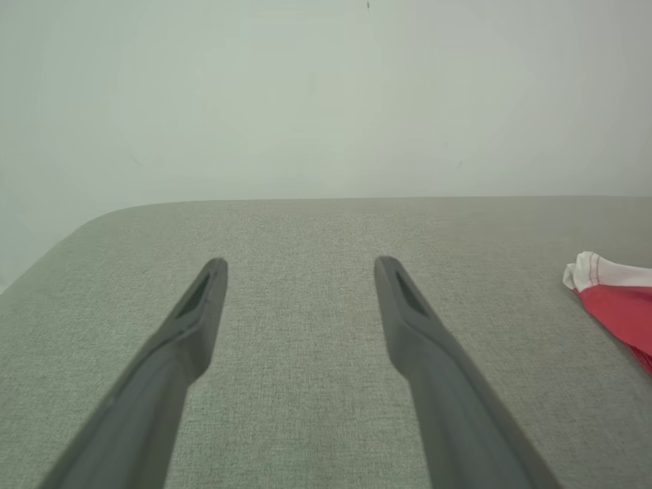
Q1. Depth to pixel (457,367), please. Measure in centimetres. Leave out the unit.
A1. 7

Q2. I'm wondering how far pixel (53,167) is from pixel (34,210). Measure in centimetres. Leave out the unit.
A2. 11

Q3. Give the depth of pixel (318,382) relative to the camera. Measure in centimetres. Leave out the unit.
A3. 23

Q4. Range to pixel (278,74) (centimetres)? Leave out the unit.
A4. 60

Q5. Checking: how far is pixel (321,341) from my camera right now (centimetres)? Leave out the unit.
A5. 26

